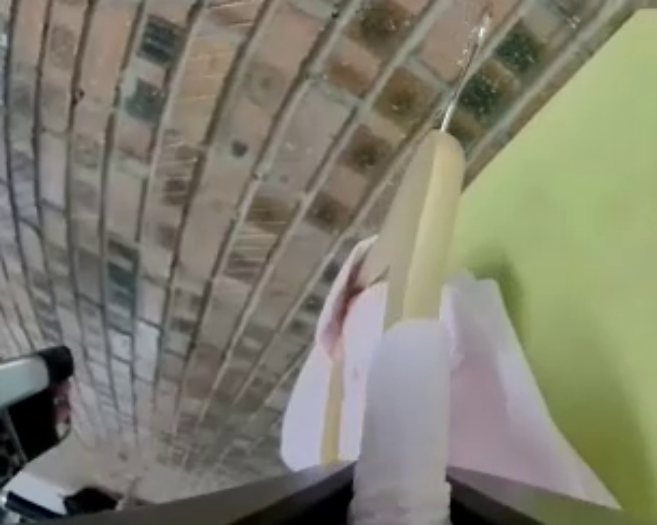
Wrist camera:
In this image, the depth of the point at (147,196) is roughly 16.3 inches.
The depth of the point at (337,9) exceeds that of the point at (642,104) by 3.9 inches.
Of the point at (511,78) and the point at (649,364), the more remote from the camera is the point at (511,78).
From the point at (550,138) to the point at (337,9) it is 8.9 inches.
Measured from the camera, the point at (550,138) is 9.8 inches away.
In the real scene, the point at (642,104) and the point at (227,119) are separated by 14.9 inches, point to point.
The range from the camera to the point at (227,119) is 13.4 inches.
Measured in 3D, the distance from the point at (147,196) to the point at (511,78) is 17.4 inches.
